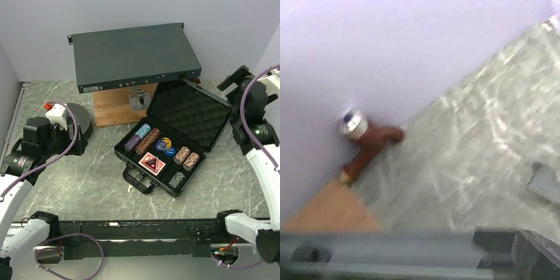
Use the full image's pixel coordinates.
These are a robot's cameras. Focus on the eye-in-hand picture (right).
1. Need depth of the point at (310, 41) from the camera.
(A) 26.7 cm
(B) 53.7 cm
B
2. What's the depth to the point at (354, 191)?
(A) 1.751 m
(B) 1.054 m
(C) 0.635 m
C
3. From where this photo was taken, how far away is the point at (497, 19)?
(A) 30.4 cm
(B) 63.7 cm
B
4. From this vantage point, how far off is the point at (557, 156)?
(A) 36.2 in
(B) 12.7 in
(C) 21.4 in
C
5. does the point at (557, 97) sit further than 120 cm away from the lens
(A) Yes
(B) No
B
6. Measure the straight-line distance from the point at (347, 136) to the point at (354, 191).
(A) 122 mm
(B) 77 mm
B
